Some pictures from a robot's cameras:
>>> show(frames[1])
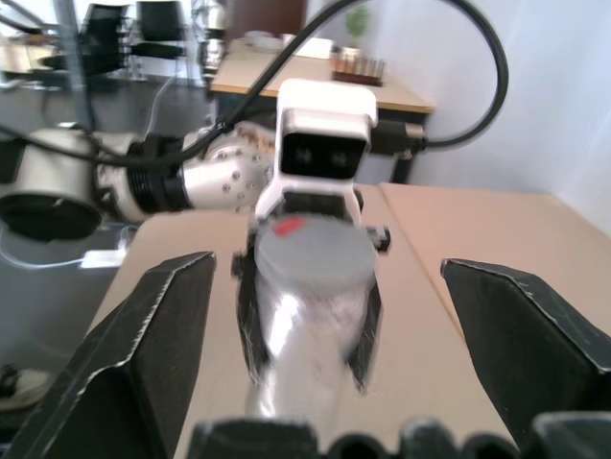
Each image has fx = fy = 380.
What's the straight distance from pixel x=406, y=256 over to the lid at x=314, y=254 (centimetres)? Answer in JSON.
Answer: {"result_cm": 40.7}
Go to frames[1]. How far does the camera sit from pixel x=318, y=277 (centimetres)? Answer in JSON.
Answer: {"result_cm": 14.1}
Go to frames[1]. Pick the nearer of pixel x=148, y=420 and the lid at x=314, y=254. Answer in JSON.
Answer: {"result": "pixel x=148, y=420"}
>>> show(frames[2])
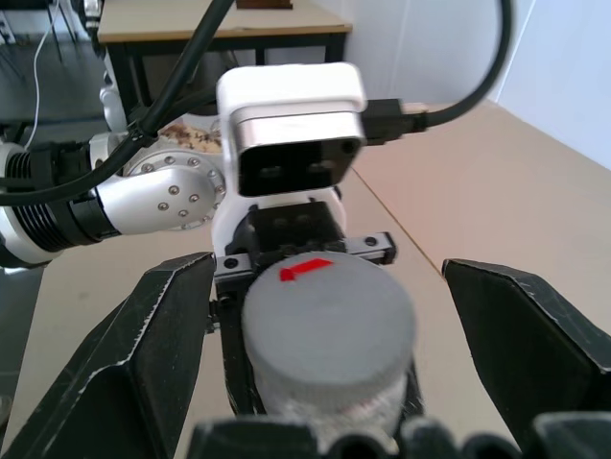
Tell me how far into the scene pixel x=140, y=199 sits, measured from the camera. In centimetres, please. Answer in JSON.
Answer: {"result_cm": 20.7}
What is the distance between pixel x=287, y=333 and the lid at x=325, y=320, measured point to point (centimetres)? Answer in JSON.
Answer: {"result_cm": 1.1}
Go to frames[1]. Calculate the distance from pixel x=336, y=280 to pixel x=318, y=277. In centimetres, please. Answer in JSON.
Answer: {"result_cm": 0.7}
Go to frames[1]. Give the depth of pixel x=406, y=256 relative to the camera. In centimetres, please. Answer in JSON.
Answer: {"result_cm": 53.2}
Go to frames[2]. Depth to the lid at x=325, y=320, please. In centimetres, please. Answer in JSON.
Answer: {"result_cm": 10.5}
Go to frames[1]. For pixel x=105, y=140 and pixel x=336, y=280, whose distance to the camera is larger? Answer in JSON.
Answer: {"result": "pixel x=105, y=140"}
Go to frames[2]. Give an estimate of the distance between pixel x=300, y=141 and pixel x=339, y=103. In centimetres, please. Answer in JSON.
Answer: {"result_cm": 1.8}
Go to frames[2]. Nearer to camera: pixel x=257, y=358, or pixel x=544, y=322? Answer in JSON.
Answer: {"result": "pixel x=544, y=322"}
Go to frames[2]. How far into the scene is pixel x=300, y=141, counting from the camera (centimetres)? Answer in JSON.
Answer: {"result_cm": 11.3}
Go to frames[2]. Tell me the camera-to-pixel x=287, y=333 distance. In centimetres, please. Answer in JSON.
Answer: {"result_cm": 10.2}
